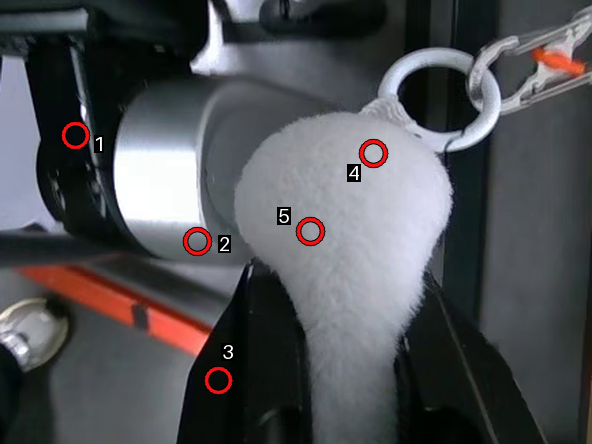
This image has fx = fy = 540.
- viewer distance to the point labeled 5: 7.2 cm.
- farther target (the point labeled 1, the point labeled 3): The point labeled 1.
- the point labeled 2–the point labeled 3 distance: 17.5 cm.
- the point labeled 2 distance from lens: 23.8 cm.
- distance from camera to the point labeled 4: 7.5 cm.
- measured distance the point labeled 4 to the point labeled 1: 20.3 cm.
